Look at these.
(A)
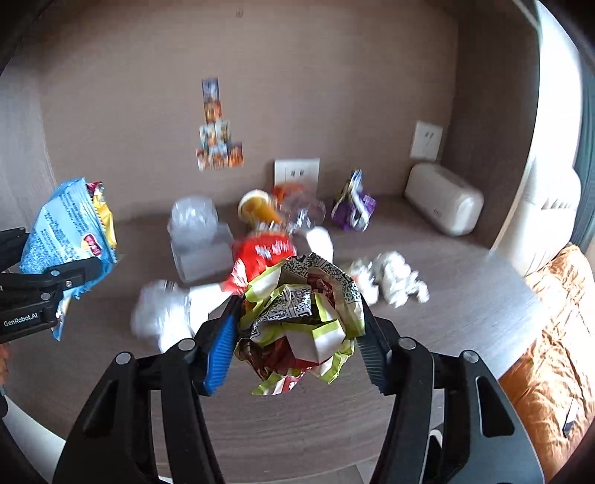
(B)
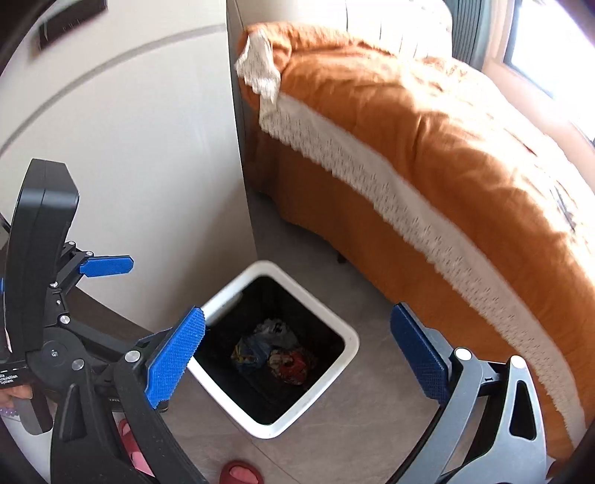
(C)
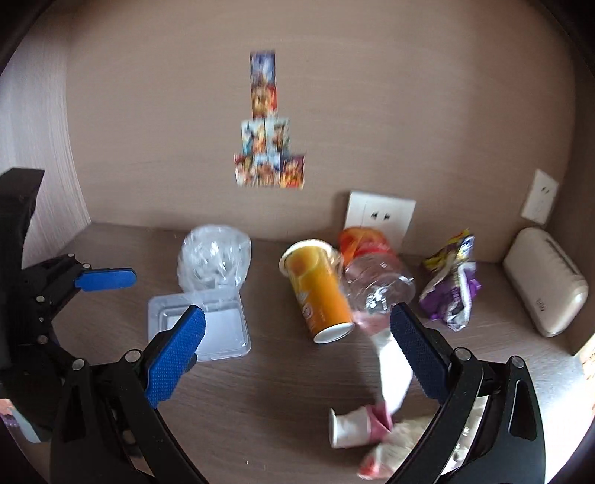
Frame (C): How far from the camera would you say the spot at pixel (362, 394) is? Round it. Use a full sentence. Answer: Seen from the camera, the spot at pixel (362, 394) lies at a depth of 15 cm.
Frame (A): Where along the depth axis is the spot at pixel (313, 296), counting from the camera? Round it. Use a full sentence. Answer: The camera is separated from the spot at pixel (313, 296) by 10 cm.
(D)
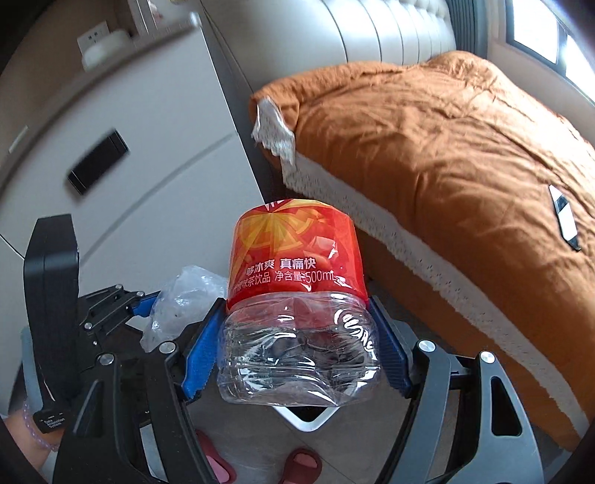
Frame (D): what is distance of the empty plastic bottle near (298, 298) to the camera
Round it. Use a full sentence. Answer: From where the picture was taken, the empty plastic bottle near (298, 298) is about 8 cm away.
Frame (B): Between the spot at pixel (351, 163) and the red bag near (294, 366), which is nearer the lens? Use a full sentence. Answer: Of the red bag near (294, 366) and the spot at pixel (351, 163), nearest the camera position is the spot at pixel (351, 163).
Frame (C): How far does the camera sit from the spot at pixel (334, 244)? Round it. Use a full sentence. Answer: The spot at pixel (334, 244) has a depth from the camera of 32 cm.
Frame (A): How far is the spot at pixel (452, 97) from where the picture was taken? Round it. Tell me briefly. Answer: The spot at pixel (452, 97) sits 35 cm from the camera.
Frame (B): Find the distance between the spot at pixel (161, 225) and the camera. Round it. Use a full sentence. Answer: The z-distance from the camera to the spot at pixel (161, 225) is 30 cm.
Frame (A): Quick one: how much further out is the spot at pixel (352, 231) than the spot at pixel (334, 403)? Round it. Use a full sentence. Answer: The camera's distance to the spot at pixel (352, 231) is greater than its distance to the spot at pixel (334, 403) by 21 cm.
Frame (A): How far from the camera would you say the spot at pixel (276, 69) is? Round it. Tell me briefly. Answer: The depth of the spot at pixel (276, 69) is 30 cm.
